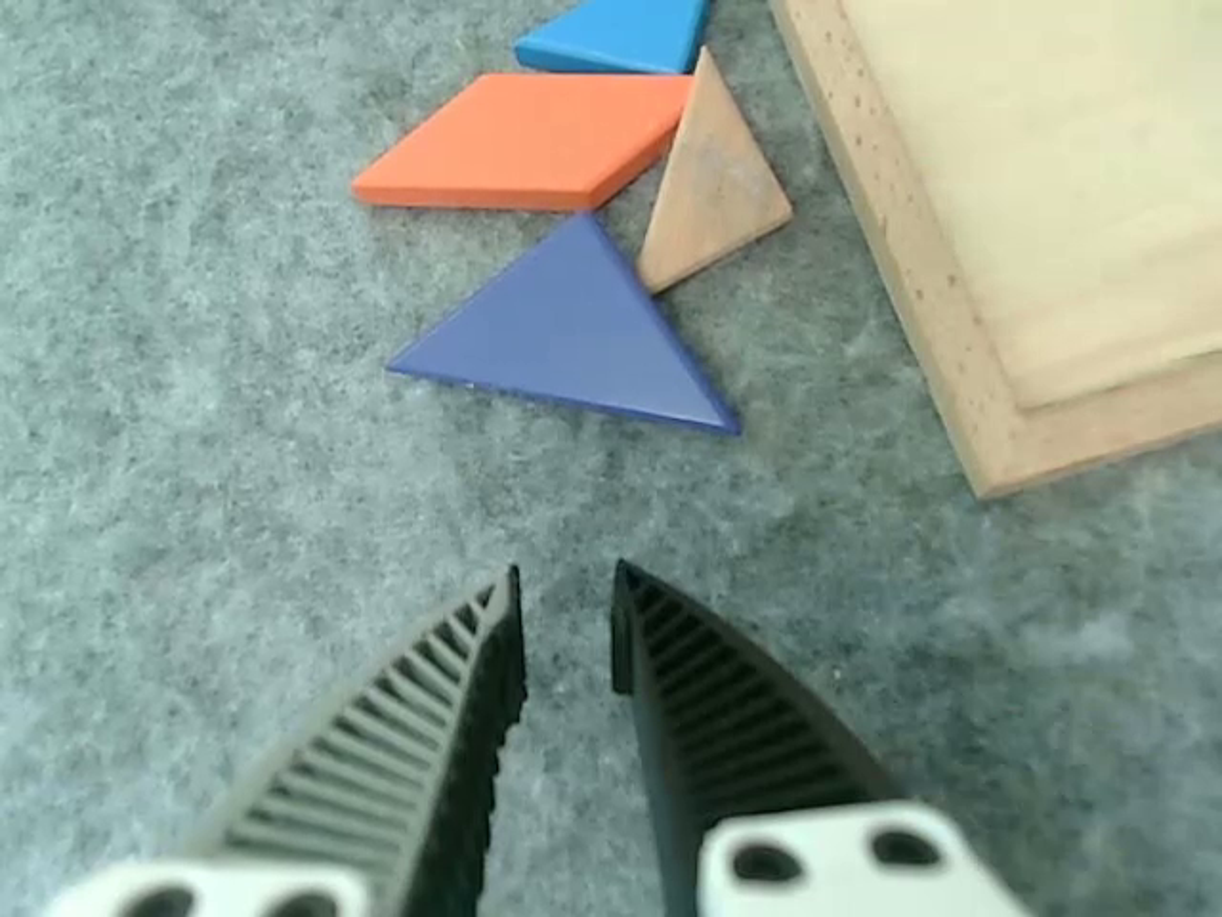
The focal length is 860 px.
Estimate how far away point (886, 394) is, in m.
0.153
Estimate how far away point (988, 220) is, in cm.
15.3
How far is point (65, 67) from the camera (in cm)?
20.4
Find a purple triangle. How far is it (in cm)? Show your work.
Position in the image: (564, 337)
Edge pixels: (562, 403), (595, 217)
Size in the image = sqrt((595 - 562)**2 + (403 - 217)**2) = 189 px
Real size ~ 3.4 cm
Depth = focal length * real size / size in the image = 860 * 3.4 / 189 = 15.5 cm
